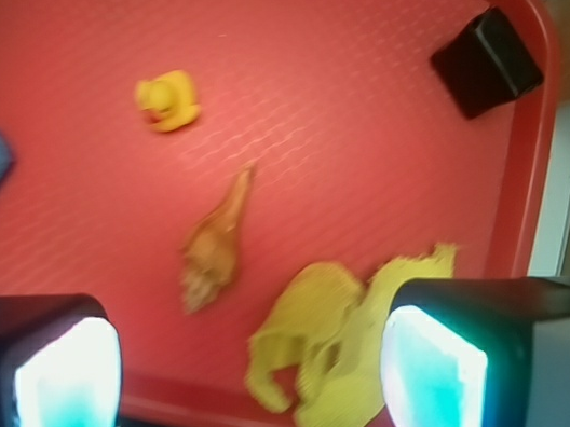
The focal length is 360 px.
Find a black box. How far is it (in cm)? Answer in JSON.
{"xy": [486, 64], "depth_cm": 17.4}
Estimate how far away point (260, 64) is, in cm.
21.3
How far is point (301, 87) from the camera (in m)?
0.213
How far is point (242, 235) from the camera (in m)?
0.211
